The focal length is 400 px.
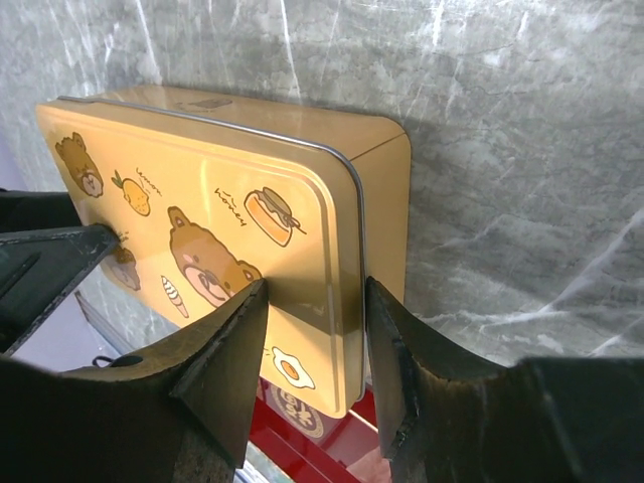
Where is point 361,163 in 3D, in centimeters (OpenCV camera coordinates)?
(1.0, -2.3, 11.9)

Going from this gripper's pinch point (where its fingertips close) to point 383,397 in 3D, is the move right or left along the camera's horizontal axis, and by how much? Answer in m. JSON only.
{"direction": "right", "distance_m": 0.019}

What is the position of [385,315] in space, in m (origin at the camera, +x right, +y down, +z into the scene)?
(0.015, 0.020, 0.105)

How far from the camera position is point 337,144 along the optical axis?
121 millimetres

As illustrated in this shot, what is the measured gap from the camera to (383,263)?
14.8 centimetres

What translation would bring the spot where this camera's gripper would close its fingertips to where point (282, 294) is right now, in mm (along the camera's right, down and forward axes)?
(-12, 1, -7)

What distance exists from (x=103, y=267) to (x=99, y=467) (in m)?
0.235

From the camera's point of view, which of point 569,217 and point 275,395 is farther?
point 275,395

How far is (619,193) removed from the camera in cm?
10.8

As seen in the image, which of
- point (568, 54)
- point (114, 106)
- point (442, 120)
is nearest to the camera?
point (568, 54)

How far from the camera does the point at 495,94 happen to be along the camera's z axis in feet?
0.382

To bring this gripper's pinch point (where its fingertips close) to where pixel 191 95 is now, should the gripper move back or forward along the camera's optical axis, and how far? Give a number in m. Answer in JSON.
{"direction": "forward", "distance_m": 0.046}

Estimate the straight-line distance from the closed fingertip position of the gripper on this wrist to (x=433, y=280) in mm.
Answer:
51

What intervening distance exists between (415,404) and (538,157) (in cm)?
8.9

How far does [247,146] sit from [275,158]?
1.5cm

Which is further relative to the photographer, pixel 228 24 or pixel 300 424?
pixel 300 424

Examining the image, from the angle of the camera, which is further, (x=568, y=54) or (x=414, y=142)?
(x=414, y=142)

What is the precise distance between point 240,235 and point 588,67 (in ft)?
0.374

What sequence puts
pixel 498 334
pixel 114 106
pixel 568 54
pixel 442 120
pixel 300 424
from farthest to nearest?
pixel 300 424 > pixel 114 106 > pixel 498 334 > pixel 442 120 > pixel 568 54

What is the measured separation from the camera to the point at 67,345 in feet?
2.528

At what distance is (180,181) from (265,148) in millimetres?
44

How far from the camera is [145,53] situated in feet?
0.742

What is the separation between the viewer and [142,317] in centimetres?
50.5

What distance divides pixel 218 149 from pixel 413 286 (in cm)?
9.9

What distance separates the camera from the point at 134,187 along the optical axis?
0.173 m

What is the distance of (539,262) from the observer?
0.131m

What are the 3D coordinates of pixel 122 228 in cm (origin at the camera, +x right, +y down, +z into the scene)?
(-10.7, -0.5, 20.3)
